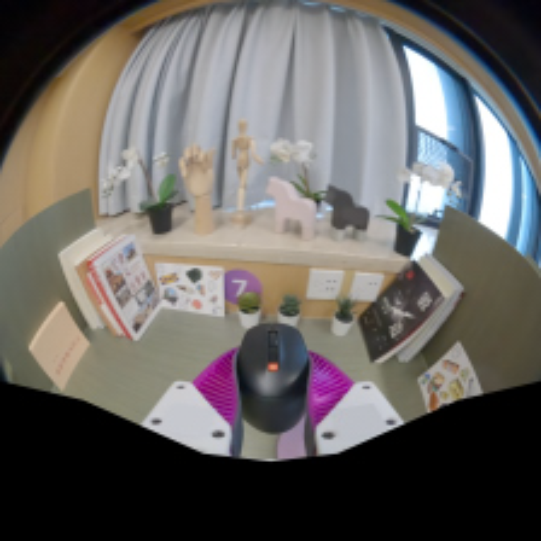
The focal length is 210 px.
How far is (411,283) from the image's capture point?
0.452 metres

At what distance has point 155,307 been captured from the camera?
1.873 feet

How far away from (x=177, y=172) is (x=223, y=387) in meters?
0.945

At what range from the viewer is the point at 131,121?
0.626 meters

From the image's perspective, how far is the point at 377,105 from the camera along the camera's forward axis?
22.71 inches

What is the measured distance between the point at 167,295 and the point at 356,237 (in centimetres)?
59.3

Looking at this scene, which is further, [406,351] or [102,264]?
[406,351]

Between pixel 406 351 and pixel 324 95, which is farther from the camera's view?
pixel 324 95

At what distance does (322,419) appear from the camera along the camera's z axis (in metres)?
0.072

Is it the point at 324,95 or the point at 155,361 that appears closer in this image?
the point at 155,361

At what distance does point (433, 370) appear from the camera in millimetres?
354

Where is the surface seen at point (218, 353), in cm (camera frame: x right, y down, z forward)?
(-12.8, 20.5, 47.8)

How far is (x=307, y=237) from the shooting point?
1.827 feet

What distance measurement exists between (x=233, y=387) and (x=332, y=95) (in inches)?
35.99

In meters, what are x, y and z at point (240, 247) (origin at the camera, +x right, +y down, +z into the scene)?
(-0.076, -0.055, 0.516)

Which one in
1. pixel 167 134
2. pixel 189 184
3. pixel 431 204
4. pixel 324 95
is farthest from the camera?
pixel 431 204

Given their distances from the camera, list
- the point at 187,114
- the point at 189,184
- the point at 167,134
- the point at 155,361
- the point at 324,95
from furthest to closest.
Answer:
the point at 187,114
the point at 167,134
the point at 324,95
the point at 189,184
the point at 155,361

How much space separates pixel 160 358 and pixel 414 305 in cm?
63.0

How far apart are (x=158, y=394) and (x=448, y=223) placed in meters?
0.816

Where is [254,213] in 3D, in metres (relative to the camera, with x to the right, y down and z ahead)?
(-0.060, -0.208, 0.764)

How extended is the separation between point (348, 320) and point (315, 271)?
16.5cm

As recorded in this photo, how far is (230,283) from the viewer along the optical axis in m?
0.563

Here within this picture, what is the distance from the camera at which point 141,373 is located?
15.25 inches
